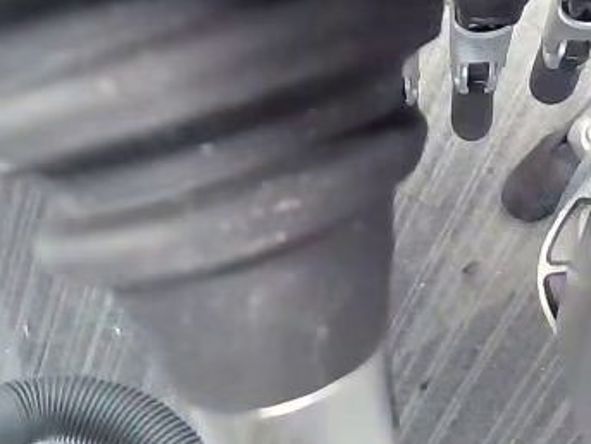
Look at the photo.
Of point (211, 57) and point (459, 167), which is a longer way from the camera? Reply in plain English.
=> Point (459, 167) is further away.
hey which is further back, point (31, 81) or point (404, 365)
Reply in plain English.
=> I think point (404, 365).
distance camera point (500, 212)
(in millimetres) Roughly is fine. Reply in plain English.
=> It's about 546 mm away.
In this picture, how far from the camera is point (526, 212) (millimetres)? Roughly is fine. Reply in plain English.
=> 523 mm or so.
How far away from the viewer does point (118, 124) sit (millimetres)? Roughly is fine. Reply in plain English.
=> The depth is 50 mm.
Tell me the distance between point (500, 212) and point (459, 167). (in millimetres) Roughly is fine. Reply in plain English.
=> Straight line: 66 mm.
